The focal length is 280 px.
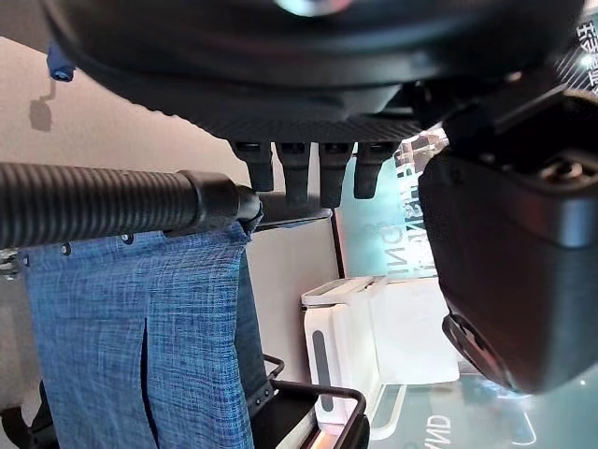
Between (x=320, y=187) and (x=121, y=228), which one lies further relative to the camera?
(x=320, y=187)

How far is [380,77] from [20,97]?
87.0 cm

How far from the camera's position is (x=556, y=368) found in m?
0.066

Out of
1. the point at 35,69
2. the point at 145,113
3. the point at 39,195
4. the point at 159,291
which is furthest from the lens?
the point at 145,113

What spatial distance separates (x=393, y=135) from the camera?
0.078m

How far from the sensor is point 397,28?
0.141 feet

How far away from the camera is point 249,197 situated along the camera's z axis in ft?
0.422

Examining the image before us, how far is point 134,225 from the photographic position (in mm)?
83

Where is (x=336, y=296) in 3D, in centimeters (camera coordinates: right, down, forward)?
(13.3, 33.2, 150.2)

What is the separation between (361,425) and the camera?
51.9 cm

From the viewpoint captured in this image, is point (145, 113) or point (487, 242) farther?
point (145, 113)

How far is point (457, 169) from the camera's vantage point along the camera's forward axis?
68 millimetres

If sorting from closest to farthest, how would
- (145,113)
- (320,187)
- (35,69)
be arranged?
(320,187) → (35,69) → (145,113)

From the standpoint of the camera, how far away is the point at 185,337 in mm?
192

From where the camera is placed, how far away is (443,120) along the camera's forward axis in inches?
2.57

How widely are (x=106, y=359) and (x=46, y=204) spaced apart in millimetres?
215

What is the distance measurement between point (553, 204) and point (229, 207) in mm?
99

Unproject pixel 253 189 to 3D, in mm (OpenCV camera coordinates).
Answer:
(-28, -22, 136)

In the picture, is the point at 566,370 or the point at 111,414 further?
the point at 111,414

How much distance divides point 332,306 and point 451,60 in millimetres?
1514

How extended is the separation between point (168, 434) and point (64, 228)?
20.6cm

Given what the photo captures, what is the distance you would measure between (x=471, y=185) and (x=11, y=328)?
82.5 cm

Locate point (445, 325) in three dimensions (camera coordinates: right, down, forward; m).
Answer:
(0.046, 0.031, 0.097)
